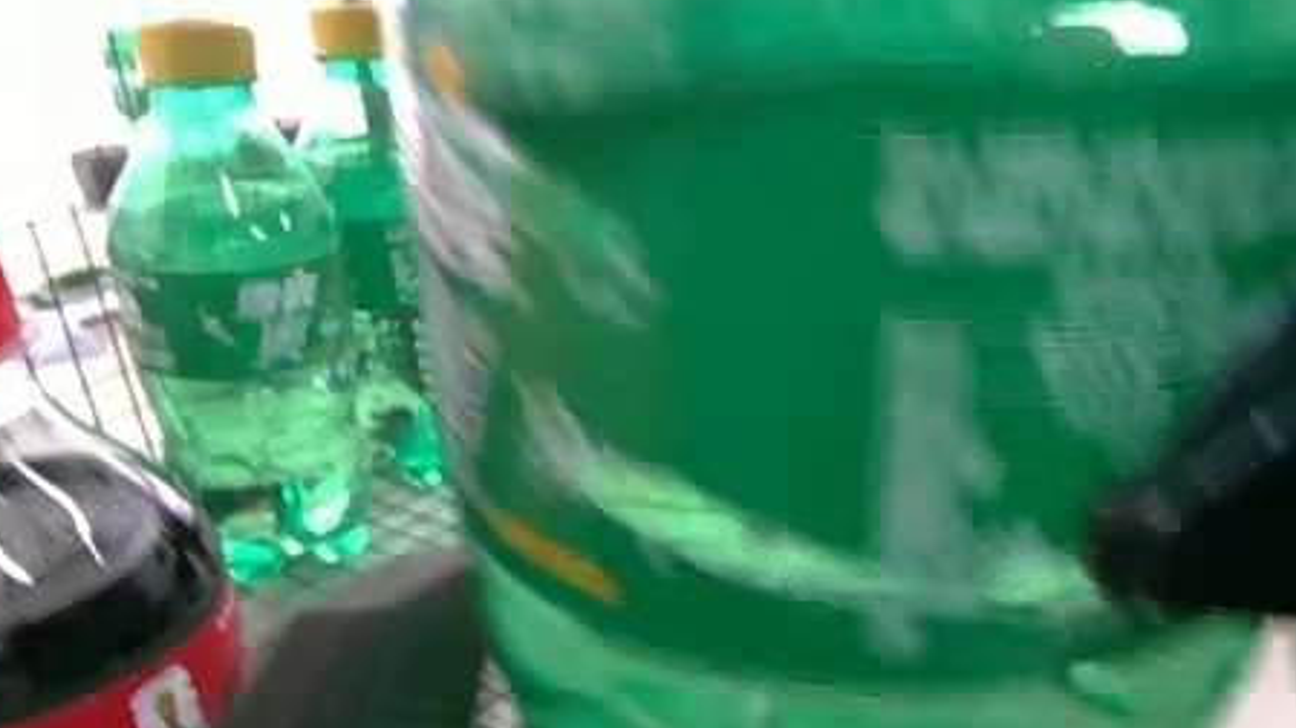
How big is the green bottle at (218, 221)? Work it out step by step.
True span: about 15.2 cm
Edges: (170, 20), (299, 554)
Span in the image = sqrt((299 - 170)^2 + (554 - 20)^2) = 549 px
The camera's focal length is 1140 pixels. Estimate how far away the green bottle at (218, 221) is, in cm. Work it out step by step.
Depth = focal length * true span / span in the image = 1140 * 15.2 / 549 = 31.6 cm
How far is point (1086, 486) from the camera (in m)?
0.06
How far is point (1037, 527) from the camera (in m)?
0.06
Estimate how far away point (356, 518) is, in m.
0.36
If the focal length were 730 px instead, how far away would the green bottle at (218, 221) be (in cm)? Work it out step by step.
Depth = focal length * true span / span in the image = 730 * 15.2 / 549 = 20.2 cm
